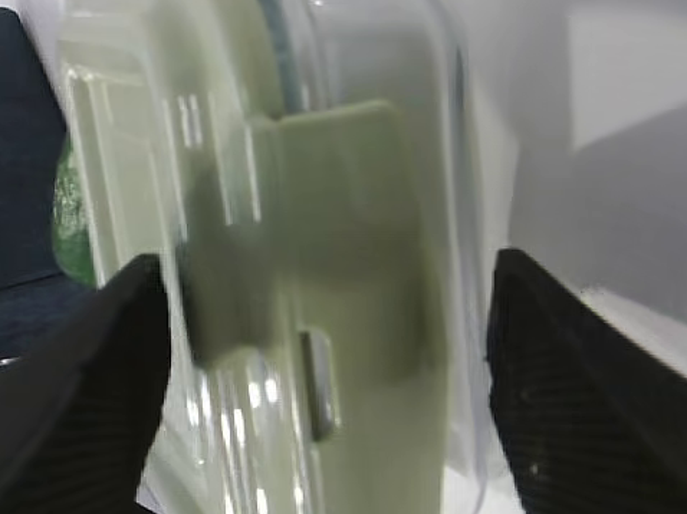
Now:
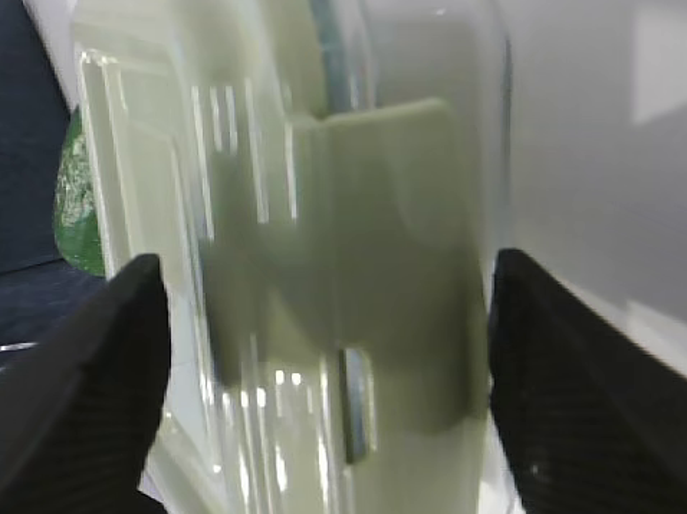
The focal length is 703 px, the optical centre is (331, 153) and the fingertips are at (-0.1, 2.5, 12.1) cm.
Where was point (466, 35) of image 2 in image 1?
[419, 43]
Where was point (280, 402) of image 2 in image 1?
[252, 388]
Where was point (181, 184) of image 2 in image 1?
[160, 188]
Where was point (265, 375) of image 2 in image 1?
[237, 363]
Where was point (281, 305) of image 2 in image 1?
[248, 295]
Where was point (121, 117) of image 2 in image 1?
[107, 129]
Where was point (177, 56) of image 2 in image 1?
[149, 68]
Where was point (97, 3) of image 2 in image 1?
[79, 22]
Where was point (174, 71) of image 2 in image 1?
[147, 81]
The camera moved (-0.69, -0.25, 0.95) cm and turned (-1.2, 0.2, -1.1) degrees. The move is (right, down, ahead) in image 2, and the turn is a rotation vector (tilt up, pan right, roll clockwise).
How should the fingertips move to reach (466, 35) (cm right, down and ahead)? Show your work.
Match in image 1: (419, 43)
Lens distortion: small
With the camera's turn undone = (419, 43) rotated by (1.2, -0.2, 1.1) degrees = (419, 30)
Shift in x = 419 - 466 = -47 px
Pixels from centre = 419 - 331 = 88 px
Depth = (focal length * move right - pixels from centre * move ahead) / shift = (703 * (-0.69) - 88 * 0.95) / (-47) = (-485.07 - 83.6) / (-47) = -568.67 / (-47) = 12.1 cm
Right of the camera = (x - centre x) * depth / focal length = (466 - 331) * 12.1 / 703 = 2.3 cm
Down from the camera = (y - centre y) * depth / focal length = (35 - 153) * 12.1 / 703 = -2.0 cm
From the fingertips = (right, down, depth) - fingertips = (2.3, -2.0, 12.1) - (-0.1, 2.5, 12.1) = (2.4, -4.5, 0.0) cm
Is that point where the fingertips would close? no
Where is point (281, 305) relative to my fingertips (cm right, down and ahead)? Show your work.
Match in image 1: (248, 295)
Lens distortion: small
With the camera's turn undone = (248, 295) rotated by (1.2, -0.2, 1.1) degrees = (243, 278)
Shift in x = 243 - 281 = -38 px
Pixels from centre = 243 - 331 = -88 px
Depth = (focal length * move right - pixels from centre * move ahead) / shift = (703 * (-0.69) - (-88) * 0.95) / (-38) = (-485.07 - (-83.6)) / (-38) = -401.47 / (-38) = 10.6 cm
Right of the camera = (x - centre x) * depth / focal length = (281 - 331) * 10.6 / 703 = -0.8 cm
Down from the camera = (y - centre y) * depth / focal length = (305 - 153) * 10.6 / 703 = 2.3 cm
From the fingertips = (right, down, depth) - fingertips = (-0.8, 2.3, 10.6) - (-0.1, 2.5, 12.1) = (-0.7, -0.2, -1.5) cm
Is that point where the fingertips would close? yes
